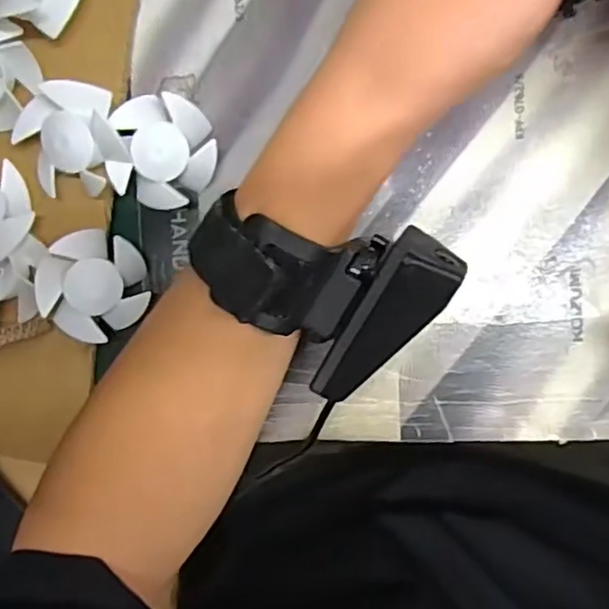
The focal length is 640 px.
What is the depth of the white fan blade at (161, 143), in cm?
27.2
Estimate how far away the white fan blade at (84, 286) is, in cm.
27.2
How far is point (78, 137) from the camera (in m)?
0.249
